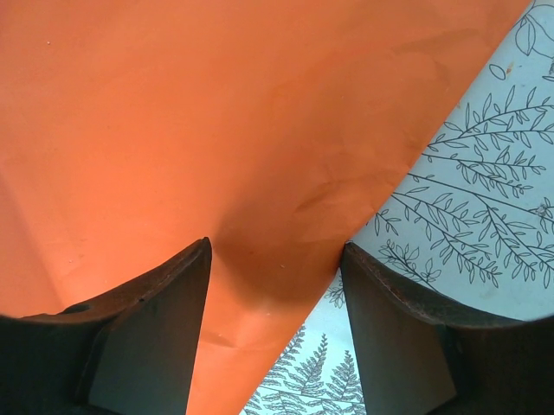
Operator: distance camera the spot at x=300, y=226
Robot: Roughly 149 millimetres
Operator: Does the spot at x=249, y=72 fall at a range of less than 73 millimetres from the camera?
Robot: Nope
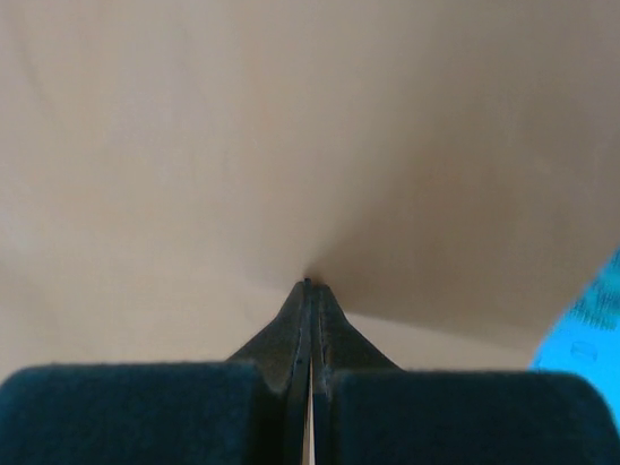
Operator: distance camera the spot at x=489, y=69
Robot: Roughly 126 millimetres
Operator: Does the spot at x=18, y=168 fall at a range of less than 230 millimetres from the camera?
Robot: Yep
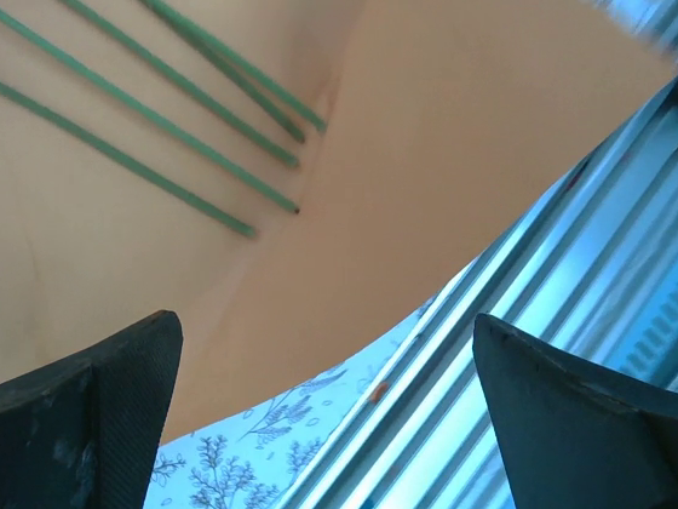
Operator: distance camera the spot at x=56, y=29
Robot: Roughly 228 millimetres
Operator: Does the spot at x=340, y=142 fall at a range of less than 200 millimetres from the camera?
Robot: Nope
